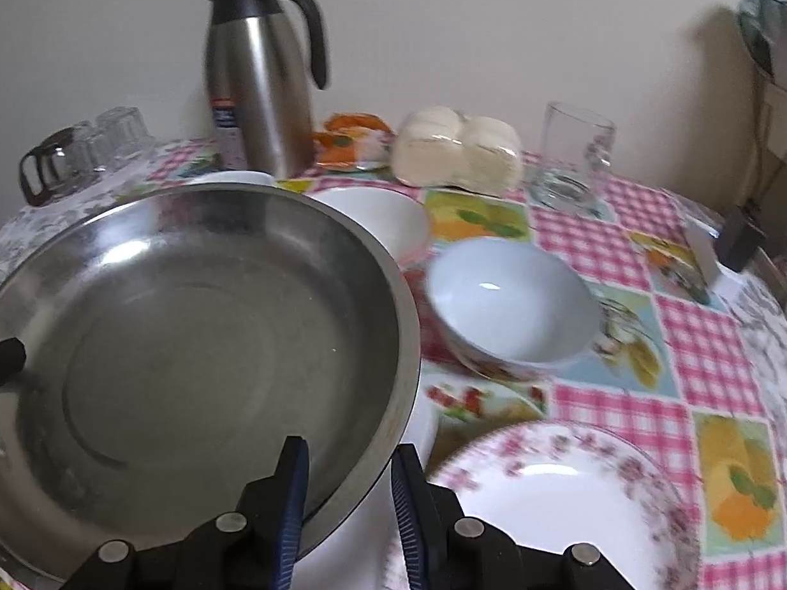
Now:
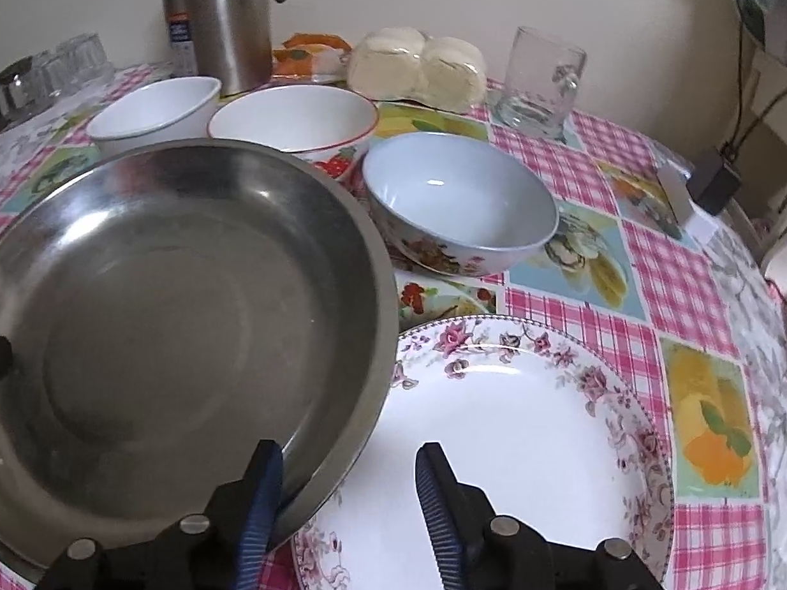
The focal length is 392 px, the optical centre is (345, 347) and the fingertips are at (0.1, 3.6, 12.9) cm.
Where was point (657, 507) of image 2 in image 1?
[685, 573]
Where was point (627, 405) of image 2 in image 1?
[660, 487]
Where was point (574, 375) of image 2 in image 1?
[615, 465]
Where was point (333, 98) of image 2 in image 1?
[387, 202]
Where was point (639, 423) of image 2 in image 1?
[670, 501]
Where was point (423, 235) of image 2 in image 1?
[486, 356]
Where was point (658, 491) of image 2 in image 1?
[686, 559]
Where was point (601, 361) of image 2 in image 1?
[638, 451]
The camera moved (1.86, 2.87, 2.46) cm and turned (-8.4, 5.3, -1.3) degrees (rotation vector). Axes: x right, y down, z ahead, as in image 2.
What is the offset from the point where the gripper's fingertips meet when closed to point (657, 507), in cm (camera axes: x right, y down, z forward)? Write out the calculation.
Match in image 1: (685, 573)
Lens distortion: too large to triangulate
Depth by eye: about 13.2 cm
Right of the camera: about 15.0 cm
Down from the camera: about 7.7 cm
Offset = (right, down, depth) - fingertips = (15.0, 7.7, 13.2) - (0.1, 3.6, 12.9) = (14.9, 4.1, 0.3) cm
Between the fingers? no
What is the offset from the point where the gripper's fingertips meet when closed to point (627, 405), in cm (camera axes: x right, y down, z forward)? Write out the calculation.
Match in image 1: (660, 487)
Lens distortion: too large to triangulate
Depth by eye: about 15.8 cm
Right of the camera: about 14.2 cm
Down from the camera: about 2.9 cm
Offset = (right, down, depth) - fingertips = (14.2, 2.9, 15.8) - (0.1, 3.6, 12.9) = (14.1, -0.7, 2.9) cm
Between the fingers? no
